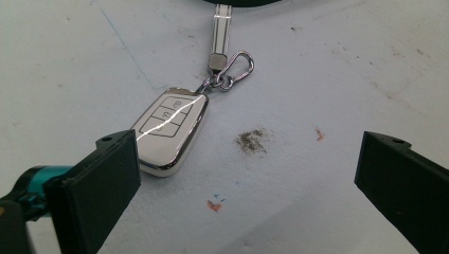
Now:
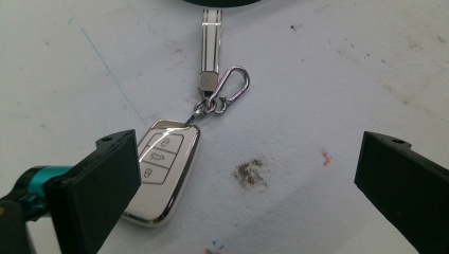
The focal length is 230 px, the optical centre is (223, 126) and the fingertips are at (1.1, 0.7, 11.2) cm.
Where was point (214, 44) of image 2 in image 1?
[224, 33]
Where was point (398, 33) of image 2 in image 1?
[384, 43]
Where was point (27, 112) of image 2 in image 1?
[45, 73]
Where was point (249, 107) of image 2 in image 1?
[252, 87]
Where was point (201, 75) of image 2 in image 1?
[211, 56]
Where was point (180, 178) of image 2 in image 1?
[189, 135]
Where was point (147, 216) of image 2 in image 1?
[156, 162]
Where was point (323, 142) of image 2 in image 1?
[317, 122]
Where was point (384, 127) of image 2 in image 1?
[371, 115]
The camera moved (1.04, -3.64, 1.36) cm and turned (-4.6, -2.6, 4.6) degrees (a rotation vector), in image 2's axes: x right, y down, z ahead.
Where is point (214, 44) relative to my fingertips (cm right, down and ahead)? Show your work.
In image 1: (224, 33)
Lens distortion: small
Without the rotation = (224, 33) rotated by (4.6, 2.6, -4.6) degrees = (226, 11)
Disparity in y = 11 - 44 = -33 px
Pixels from centre = 11 - 126 = -115 px
Depth = (focal length * move down - pixels from centre * move ahead) / disparity = (230 * (-3.64) - (-115) * 1.36) / (-33) = (-837.2 - (-156.4)) / (-33) = -680.8 / (-33) = 20.6 cm
Right of the camera = (x - centre x) * depth / focal length = (214 - 223) * 20.6 / 230 = -0.8 cm
Down from the camera = (y - centre y) * depth / focal length = (44 - 126) * 20.6 / 230 = -7.3 cm
From the fingertips = (right, down, depth) - fingertips = (-0.8, -7.3, 20.6) - (1.1, 0.7, 11.2) = (-1.9, -8.0, 9.4) cm
Would closing now pinch that exact spot? no
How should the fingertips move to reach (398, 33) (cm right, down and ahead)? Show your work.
In image 1: (384, 43)
Lens distortion: small
Without the rotation = (384, 43) rotated by (4.6, 2.6, -4.6) degrees = (398, 4)
Disparity in y = 4 - 33 = -29 px
Pixels from centre = 4 - 126 = -122 px
Depth = (focal length * move down - pixels from centre * move ahead) / disparity = (230 * (-3.64) - (-122) * 1.36) / (-29) = (-837.2 - (-165.92)) / (-29) = -671.28 / (-29) = 23.1 cm
Right of the camera ~ 17.8 cm
Down from the camera ~ -9.5 cm
From the fingertips = (right, down, depth) - fingertips = (17.8, -9.5, 23.1) - (1.1, 0.7, 11.2) = (16.7, -10.2, 11.9) cm
Would closing now pinch that exact spot? no
